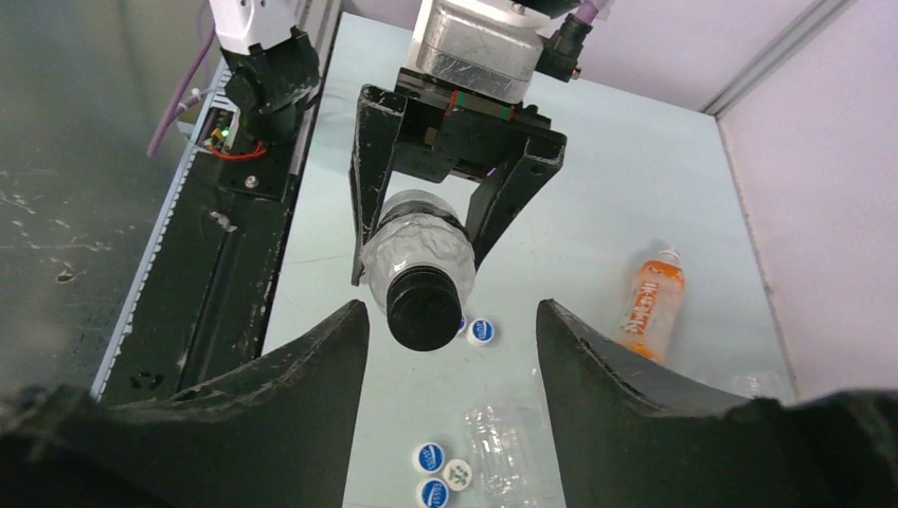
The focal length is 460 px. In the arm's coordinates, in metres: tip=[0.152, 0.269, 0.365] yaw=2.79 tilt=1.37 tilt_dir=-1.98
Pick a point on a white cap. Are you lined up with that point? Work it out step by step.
White cap: at (459, 474)
Where the gripper would land if lowered straight down: (423, 343)
Gap right in the picture ≈ 0.107 m
Gap up in the picture ≈ -0.039 m
Picture right, in the arm's axes = (cos(yaw), sin(yaw)) = (cos(2.79), sin(2.79)) = (-0.939, 0.344)
Picture up, in the arm's axes = (-sin(yaw), cos(yaw)) = (-0.344, -0.939)
Move = gap right * picture right + gap up * picture up = 0.107 * (-0.939, 0.344) + (-0.039) * (-0.344, -0.939) = (-0.087, 0.073) m
Goal = tip + move = (0.152, 0.269) + (-0.087, 0.073) = (0.065, 0.342) m
Distance to move = sqrt((-0.087)^2 + 0.073^2) = 0.114 m
Lined up (within 0.02 m)? 0.114 >= 0.02, so no
